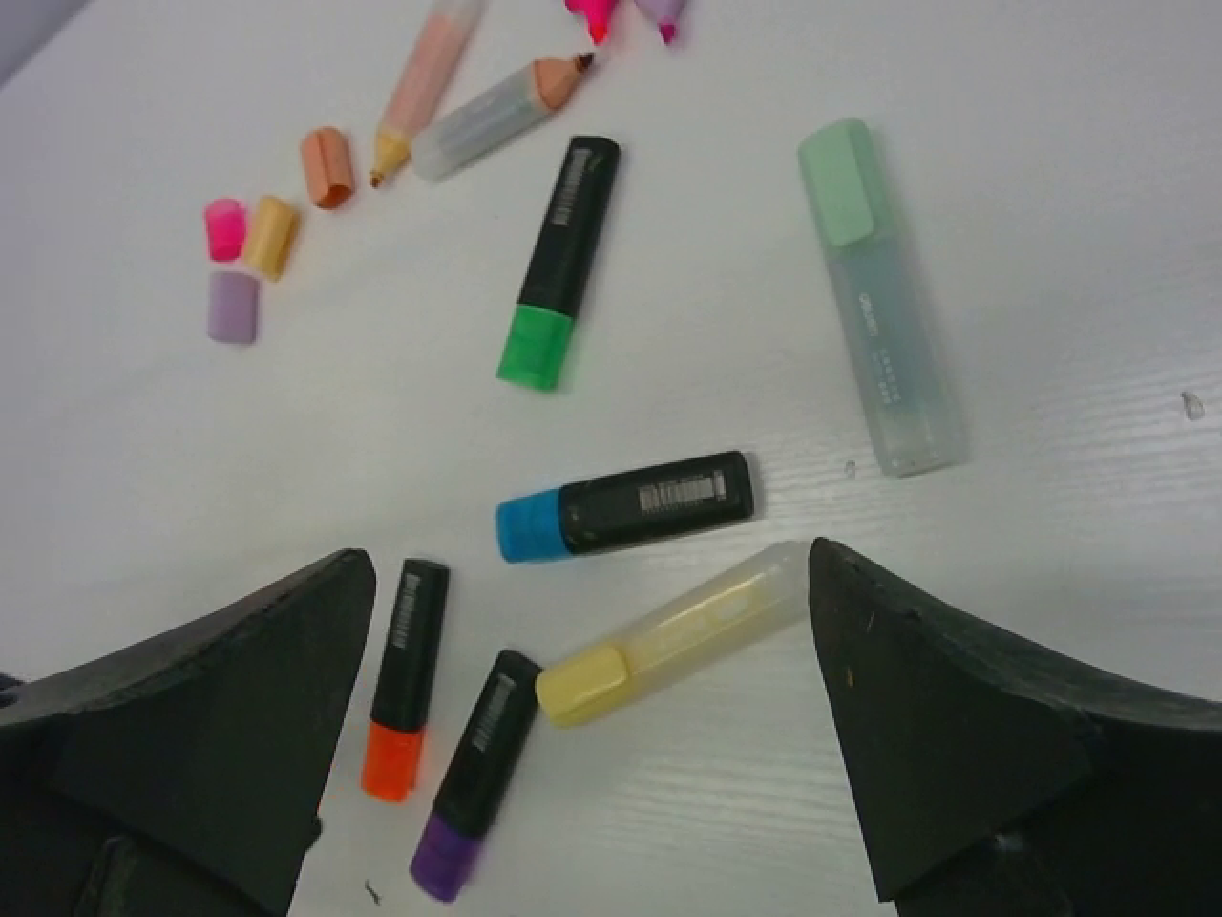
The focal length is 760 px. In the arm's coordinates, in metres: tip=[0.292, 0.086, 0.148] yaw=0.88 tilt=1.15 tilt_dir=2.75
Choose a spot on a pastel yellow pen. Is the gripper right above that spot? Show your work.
Pastel yellow pen: pixel (753, 600)
Spot straight below the gripper: (810, 576)
Gap right in the image ≈ -0.016 m
Gap up in the image ≈ -0.008 m
Image right, in the arm's axes = (cos(yaw), sin(yaw)) = (cos(0.88), sin(0.88)) = (0.637, 0.771)
Image up, in the arm's axes = (-sin(yaw), cos(yaw)) = (-0.771, 0.637)
Move = gap right · image right + gap up · image up = -0.016 · (0.637, 0.771) + (-0.008) · (-0.771, 0.637) = (-0.004, -0.017) m
Goal = tip + move = (0.292, 0.086) + (-0.004, -0.017) = (0.288, 0.069) m
Length of the move = √((-0.004)² + (-0.017)²) = 0.017 m
Lined up (within 0.02 m)? 0.017 < 0.02, so yes
